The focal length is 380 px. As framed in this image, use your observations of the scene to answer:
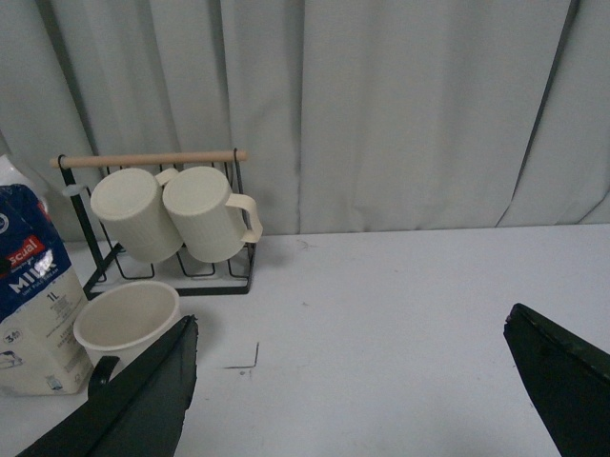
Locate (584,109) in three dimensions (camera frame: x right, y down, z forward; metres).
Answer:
(0.376, -0.167, 0.506)

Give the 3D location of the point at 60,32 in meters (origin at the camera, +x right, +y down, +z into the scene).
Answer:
(-0.299, -0.245, 0.459)

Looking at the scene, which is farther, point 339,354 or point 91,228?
point 91,228

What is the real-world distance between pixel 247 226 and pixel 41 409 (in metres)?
0.28

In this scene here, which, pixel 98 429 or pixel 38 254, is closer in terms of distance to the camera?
pixel 98 429

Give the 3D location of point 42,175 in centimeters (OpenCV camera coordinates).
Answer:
(-38.1, -8.3, 54.5)

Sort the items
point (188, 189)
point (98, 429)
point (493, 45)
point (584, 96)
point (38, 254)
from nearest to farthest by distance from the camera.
point (98, 429)
point (38, 254)
point (188, 189)
point (493, 45)
point (584, 96)

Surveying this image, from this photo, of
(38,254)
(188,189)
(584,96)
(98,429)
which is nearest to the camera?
(98,429)

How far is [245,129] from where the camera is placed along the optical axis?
515 millimetres

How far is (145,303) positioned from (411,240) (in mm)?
410

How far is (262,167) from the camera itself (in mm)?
552

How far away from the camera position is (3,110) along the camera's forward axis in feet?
1.61

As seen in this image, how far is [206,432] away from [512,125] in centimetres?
53.3

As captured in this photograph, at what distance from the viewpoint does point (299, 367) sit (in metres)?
0.41

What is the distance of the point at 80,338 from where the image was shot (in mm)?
329

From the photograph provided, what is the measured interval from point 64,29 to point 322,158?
0.36m

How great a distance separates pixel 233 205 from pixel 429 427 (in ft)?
0.97

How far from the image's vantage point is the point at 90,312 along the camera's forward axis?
1.188 ft

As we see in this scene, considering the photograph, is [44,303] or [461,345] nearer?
[44,303]

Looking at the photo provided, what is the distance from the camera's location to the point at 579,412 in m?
0.08

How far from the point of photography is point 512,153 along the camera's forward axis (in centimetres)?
54.8

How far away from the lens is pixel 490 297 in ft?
1.63

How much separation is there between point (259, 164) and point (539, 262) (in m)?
0.44
